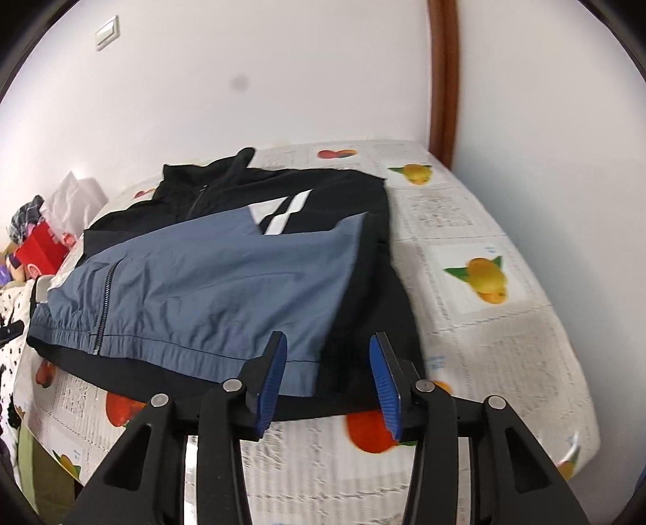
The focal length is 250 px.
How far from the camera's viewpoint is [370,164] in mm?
426

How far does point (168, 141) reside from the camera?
19.55 inches

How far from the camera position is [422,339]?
0.618 ft

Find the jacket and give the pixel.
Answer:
[210, 278]

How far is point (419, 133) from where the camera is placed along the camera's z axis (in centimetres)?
53.1

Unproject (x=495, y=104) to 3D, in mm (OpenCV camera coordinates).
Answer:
(315, -313, 301)

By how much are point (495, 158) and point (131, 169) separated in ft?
3.03

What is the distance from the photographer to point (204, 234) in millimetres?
296

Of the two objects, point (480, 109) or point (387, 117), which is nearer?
point (480, 109)

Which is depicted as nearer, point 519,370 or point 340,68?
point 519,370

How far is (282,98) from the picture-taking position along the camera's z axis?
1.530 ft

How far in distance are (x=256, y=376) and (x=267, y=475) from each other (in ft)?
0.38

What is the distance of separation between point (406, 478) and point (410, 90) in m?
0.68

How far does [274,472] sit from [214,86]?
689 mm

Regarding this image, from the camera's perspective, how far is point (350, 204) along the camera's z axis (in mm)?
314

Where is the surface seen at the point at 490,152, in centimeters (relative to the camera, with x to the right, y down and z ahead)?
(32.2, -23.6, 36.8)

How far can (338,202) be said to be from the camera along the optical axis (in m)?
0.32

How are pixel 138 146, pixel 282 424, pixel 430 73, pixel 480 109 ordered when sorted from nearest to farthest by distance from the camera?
pixel 282 424 → pixel 480 109 → pixel 430 73 → pixel 138 146
